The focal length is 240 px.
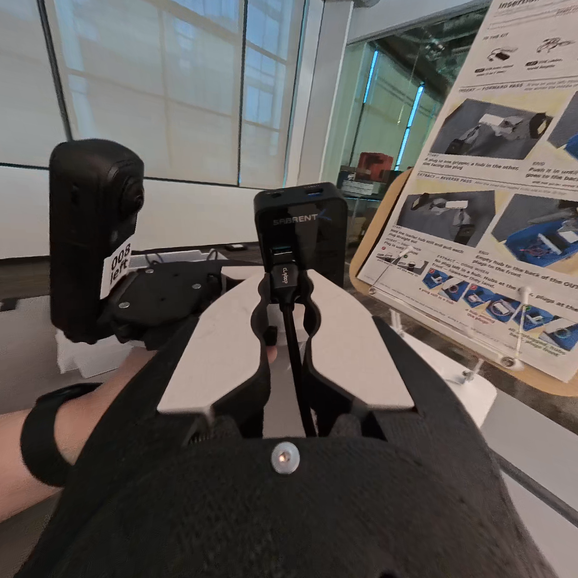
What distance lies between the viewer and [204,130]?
8.404ft

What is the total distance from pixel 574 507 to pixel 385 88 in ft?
16.957

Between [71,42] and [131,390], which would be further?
[71,42]

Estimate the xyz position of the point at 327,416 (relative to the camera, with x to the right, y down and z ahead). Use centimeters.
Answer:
(1.2, 3.9, 7.4)

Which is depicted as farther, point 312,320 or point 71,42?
point 71,42

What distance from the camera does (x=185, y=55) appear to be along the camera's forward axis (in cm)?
222.1

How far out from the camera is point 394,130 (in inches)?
175.41

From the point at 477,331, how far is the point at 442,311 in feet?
0.148

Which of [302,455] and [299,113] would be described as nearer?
[302,455]

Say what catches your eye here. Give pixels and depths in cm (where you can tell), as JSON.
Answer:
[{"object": "hub", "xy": [315, 225], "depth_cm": 13.4}, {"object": "black USB plug", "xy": [283, 278], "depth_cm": 13.4}, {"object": "white tray", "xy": [174, 257]}]

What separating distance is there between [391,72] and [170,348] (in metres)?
5.359

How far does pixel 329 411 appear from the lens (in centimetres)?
7.2

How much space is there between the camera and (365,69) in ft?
11.594

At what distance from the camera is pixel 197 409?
63 millimetres

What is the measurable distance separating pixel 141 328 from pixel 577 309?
1.389ft

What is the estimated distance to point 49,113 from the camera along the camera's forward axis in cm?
184.4

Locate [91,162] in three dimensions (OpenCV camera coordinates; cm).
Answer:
(-8.5, -5.4, 10.4)

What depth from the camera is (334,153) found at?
3308 millimetres
